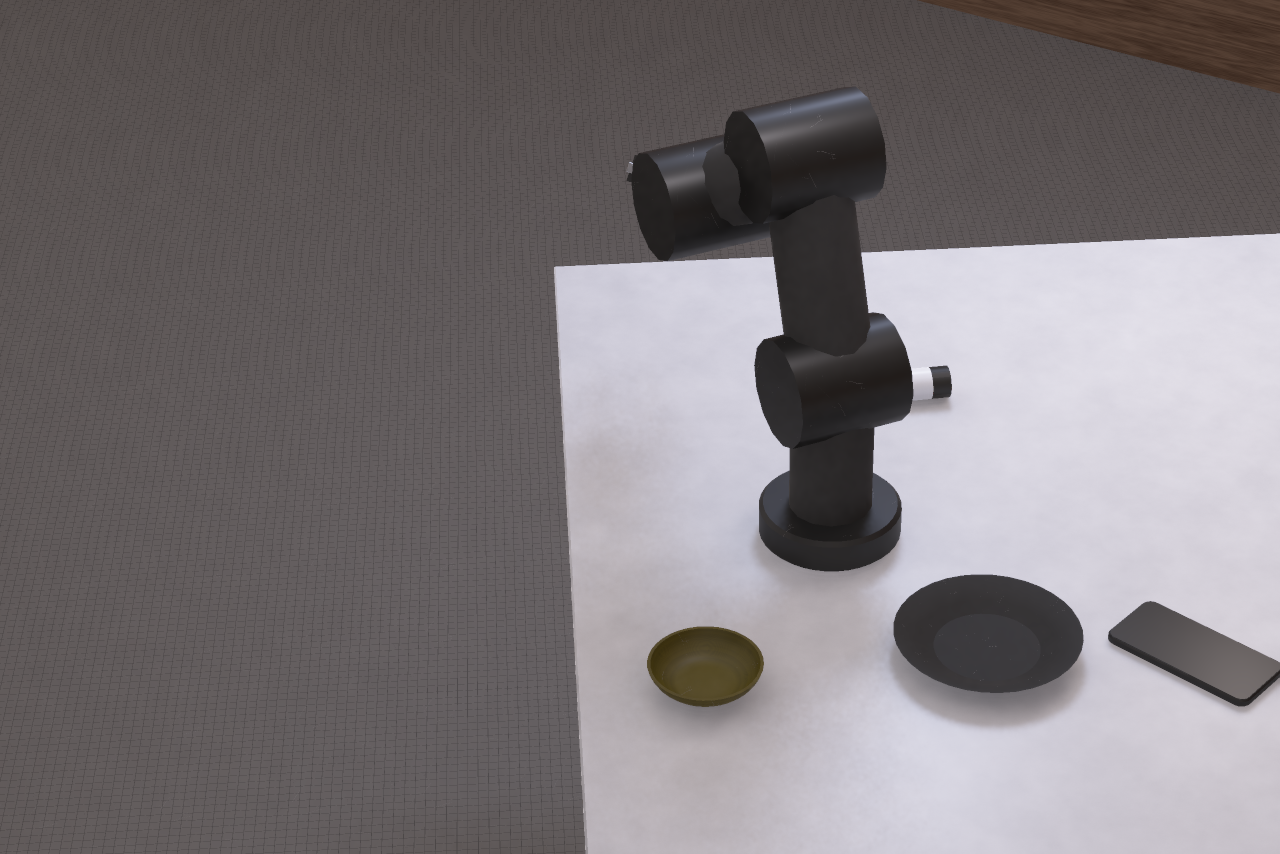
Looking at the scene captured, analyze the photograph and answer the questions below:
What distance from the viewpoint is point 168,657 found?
11.364 ft

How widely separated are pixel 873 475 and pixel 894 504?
51 mm

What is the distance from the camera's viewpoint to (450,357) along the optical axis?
4047mm

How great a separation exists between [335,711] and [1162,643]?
130.6 cm

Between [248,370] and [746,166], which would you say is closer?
[746,166]

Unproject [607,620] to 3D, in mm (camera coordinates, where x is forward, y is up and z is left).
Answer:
(2452, -178, 30)

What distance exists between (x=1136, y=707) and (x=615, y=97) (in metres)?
2.595

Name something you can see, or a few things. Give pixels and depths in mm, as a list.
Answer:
- phone [1195,653]: 2382 mm
- plate [988,633]: 2419 mm

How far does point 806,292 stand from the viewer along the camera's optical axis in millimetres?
2399

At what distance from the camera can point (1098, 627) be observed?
242.9 cm

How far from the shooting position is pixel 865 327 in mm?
2427

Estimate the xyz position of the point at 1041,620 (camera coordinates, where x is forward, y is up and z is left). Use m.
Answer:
(2.423, -0.176, -0.366)

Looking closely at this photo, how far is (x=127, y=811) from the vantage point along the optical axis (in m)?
3.221

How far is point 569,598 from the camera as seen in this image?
3.549 meters

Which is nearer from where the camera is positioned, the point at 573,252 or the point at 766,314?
the point at 766,314

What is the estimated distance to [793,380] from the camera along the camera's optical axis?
7.878 ft

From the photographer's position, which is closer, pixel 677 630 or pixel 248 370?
pixel 677 630

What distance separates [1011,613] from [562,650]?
1.118 meters
